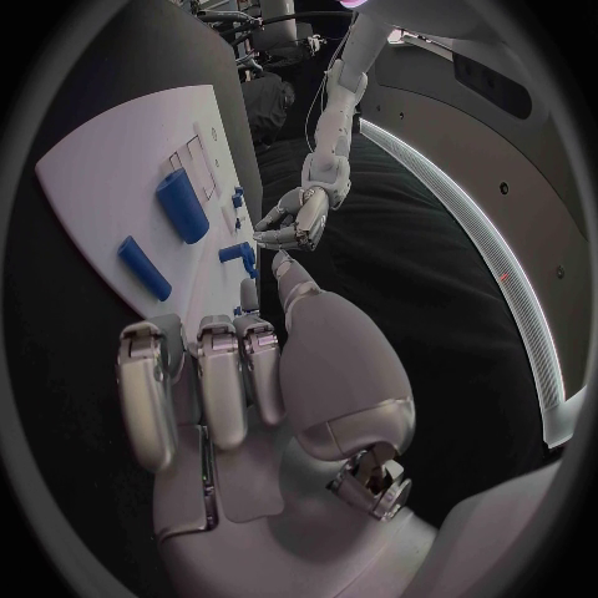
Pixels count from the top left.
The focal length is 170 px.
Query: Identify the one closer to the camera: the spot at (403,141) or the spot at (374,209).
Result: The closer one is the spot at (374,209).
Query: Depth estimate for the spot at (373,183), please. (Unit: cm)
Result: It's about 118.1 cm away.
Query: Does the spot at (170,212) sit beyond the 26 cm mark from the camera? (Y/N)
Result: N
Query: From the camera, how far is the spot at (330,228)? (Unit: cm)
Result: Approximately 95.7 cm.
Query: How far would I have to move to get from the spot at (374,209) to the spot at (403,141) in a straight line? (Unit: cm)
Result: Around 129.5 cm.
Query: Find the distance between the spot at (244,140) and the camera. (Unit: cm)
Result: 49.2 cm from the camera.
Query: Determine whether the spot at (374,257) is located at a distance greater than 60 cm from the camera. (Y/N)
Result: Y
